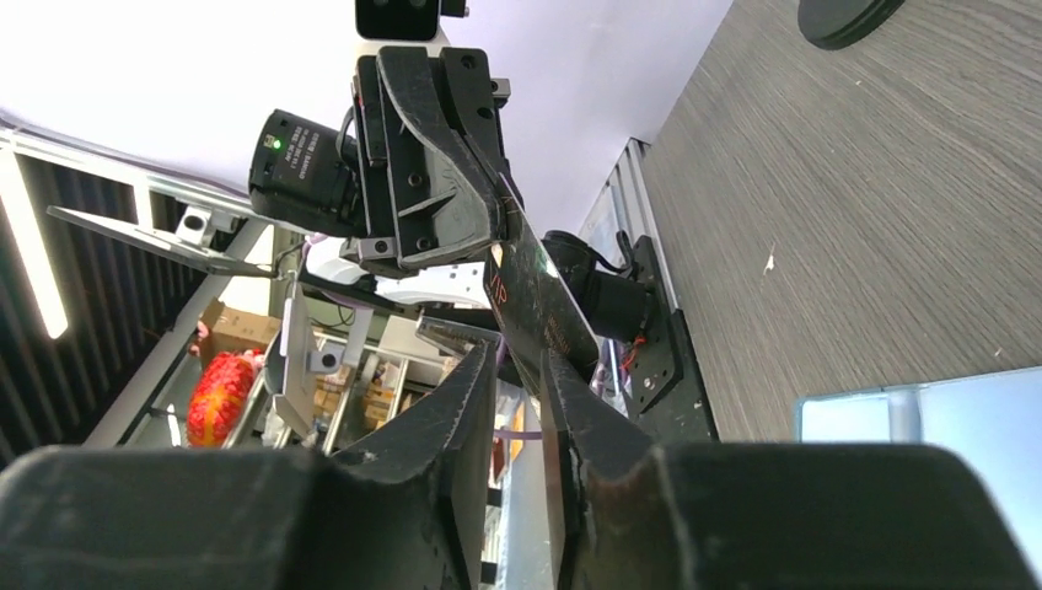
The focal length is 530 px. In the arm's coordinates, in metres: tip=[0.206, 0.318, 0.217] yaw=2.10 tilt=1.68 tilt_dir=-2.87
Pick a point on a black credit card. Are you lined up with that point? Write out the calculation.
Black credit card: pixel (541, 318)
Where the gripper would land if lowered vertically: (1034, 521)
Offset right in the image: about 0.005 m (measured in the arm's xy plane; from this camera angle, the point appears left of the landing spot)
Offset up in the image: about 0.014 m
Image right, in the arm's axes = (cos(yaw), sin(yaw)) = (cos(2.10), sin(2.10)) = (-0.505, 0.863)
Image up, in the arm's axes = (-sin(yaw), cos(yaw)) = (-0.863, -0.505)
Move = offset right * image right + offset up * image up = 0.005 * (-0.505, 0.863) + 0.014 * (-0.863, -0.505) = (-0.015, -0.003) m
Target = tip + move = (0.206, 0.318) + (-0.015, -0.003) = (0.191, 0.315) m
Length of the move = sqrt((-0.015)^2 + (-0.003)^2) = 0.015 m
Lined up (within 0.02 m)? 0.015 < 0.02, so yes
